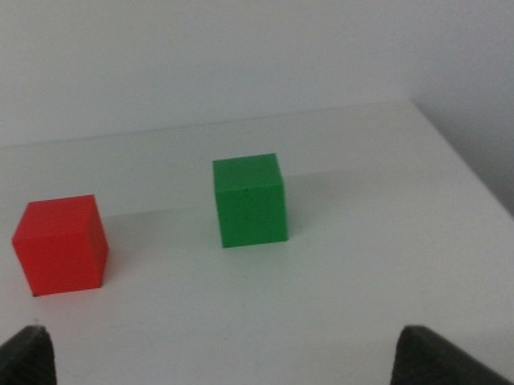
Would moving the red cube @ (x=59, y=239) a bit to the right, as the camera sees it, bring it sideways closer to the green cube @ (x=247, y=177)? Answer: Yes
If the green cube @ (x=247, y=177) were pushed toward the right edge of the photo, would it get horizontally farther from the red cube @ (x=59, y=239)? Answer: Yes
